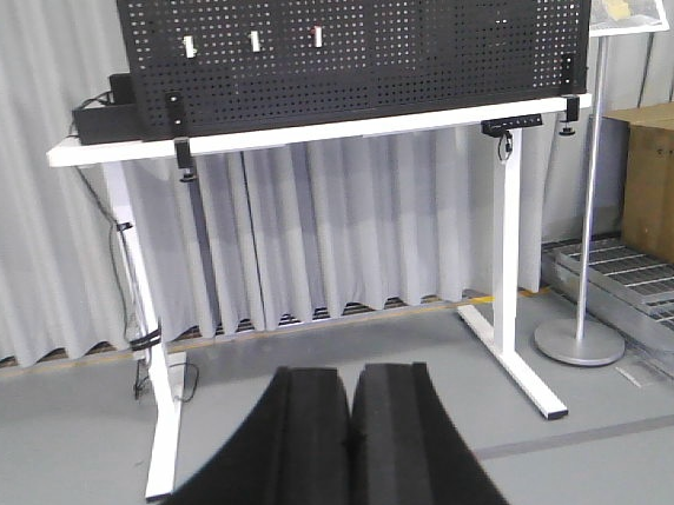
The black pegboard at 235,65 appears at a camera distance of 1148 millimetres.
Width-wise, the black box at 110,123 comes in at 69 millimetres.
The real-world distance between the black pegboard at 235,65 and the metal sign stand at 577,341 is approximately 1364 millimetres.
